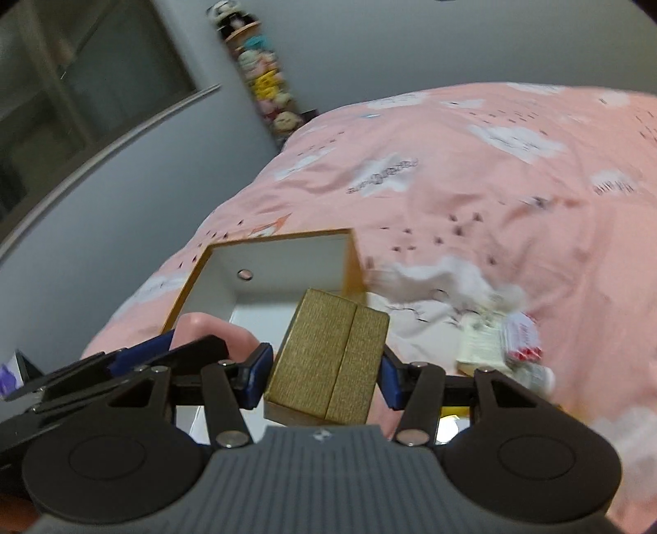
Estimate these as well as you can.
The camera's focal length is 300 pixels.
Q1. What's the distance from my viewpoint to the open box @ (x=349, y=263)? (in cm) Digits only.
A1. 34.2

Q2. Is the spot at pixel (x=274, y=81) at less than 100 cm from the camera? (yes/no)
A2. no

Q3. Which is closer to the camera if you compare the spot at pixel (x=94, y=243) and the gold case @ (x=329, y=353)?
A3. gold case @ (x=329, y=353)

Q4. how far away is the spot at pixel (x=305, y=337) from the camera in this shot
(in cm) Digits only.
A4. 12.3

